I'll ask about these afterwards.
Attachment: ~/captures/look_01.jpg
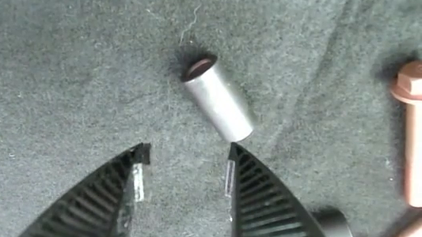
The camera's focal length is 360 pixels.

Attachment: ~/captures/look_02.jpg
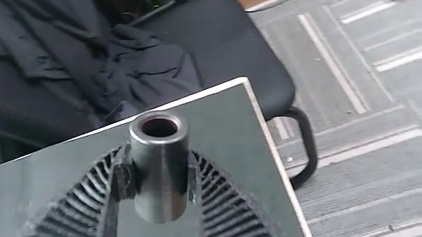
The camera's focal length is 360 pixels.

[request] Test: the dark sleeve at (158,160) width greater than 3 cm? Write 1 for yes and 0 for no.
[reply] 0
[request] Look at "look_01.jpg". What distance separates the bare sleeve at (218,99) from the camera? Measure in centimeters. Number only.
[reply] 14.6
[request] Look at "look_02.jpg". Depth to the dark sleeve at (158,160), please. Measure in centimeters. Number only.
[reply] 12.0
